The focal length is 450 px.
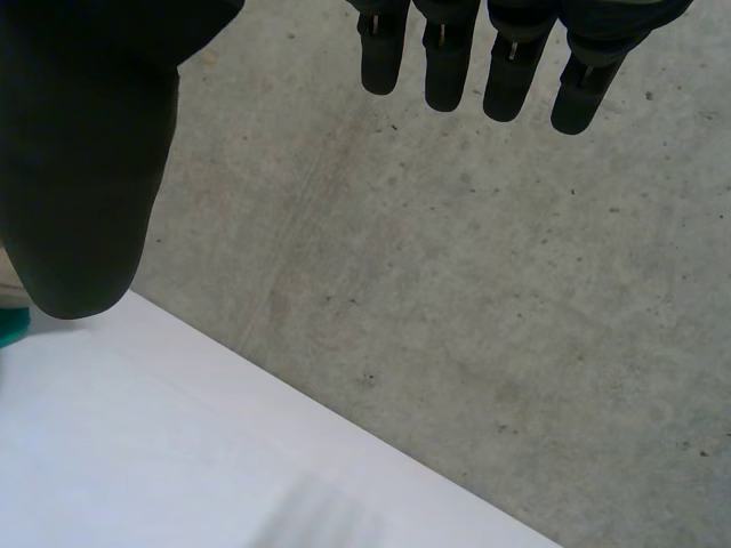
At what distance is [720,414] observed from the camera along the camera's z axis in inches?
22.73

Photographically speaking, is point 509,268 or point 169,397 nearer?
point 169,397

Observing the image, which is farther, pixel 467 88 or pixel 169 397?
pixel 467 88

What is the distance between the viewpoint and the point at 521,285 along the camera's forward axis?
2.060 feet

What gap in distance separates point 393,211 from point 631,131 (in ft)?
1.090

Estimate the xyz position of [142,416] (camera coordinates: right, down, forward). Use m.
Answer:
(-0.232, 0.154, 0.472)

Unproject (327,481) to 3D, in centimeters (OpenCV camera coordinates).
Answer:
(-4.0, 24.3, 51.7)

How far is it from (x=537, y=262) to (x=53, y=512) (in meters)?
0.586

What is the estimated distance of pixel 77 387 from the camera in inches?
18.34

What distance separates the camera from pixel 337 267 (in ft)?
2.261

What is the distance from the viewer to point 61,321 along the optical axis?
57.5 centimetres

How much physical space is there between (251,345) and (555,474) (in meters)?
0.490

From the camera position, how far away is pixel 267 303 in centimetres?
71.8

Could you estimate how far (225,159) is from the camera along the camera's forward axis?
2.377ft

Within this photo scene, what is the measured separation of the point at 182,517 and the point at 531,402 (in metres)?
0.467

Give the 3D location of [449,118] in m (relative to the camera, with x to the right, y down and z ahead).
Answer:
(0.125, -0.217, 0.640)

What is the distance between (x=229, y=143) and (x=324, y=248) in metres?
0.234

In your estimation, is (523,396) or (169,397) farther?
(523,396)

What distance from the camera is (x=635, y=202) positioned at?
59.0cm

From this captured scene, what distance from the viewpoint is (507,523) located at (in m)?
0.619

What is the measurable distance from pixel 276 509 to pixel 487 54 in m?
0.625
